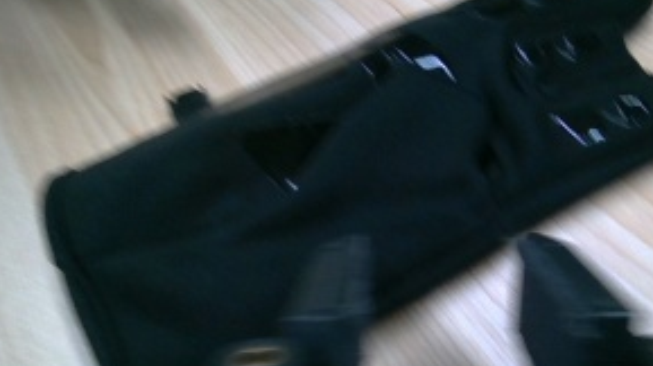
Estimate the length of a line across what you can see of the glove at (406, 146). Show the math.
Actual size ≈ 19.1 cm
Opposite edges: (75, 303), (623, 44)
Apparent size = √((623 - 75)² + (303 - 44)²) = 606 px
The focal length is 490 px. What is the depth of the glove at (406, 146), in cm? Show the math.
Distance = focal length · actual size / apparent size = 490 · 19.1 / 606 = 15.4 cm
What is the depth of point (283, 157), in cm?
14.1
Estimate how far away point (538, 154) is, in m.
0.146
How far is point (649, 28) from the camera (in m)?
0.190
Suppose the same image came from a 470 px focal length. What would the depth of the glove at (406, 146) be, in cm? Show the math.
Distance = focal length · actual size / apparent size = 470 · 19.1 / 606 = 14.8 cm
